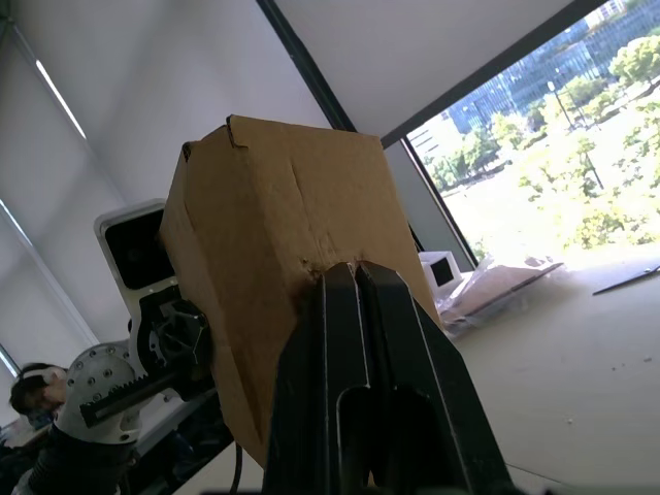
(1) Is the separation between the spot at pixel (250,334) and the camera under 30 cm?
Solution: yes
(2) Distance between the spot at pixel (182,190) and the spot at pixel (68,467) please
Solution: ~0.271 m
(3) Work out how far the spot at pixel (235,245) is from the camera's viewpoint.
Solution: ~0.113 m
